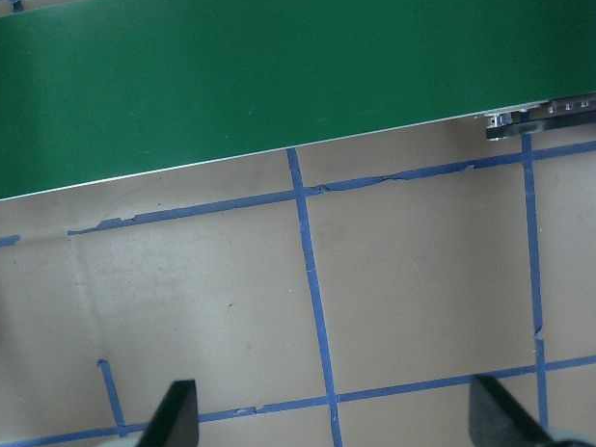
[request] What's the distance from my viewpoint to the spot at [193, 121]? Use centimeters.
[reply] Approx. 39 centimeters.
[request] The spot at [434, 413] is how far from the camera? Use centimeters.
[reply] Approx. 51 centimeters.
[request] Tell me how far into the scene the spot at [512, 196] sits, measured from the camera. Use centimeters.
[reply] Approx. 47 centimeters.
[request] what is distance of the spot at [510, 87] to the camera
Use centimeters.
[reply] Approx. 38 centimeters.
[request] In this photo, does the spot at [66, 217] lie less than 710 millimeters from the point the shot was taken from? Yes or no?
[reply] Yes.
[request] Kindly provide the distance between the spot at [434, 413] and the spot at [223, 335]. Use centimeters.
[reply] Approx. 26 centimeters.
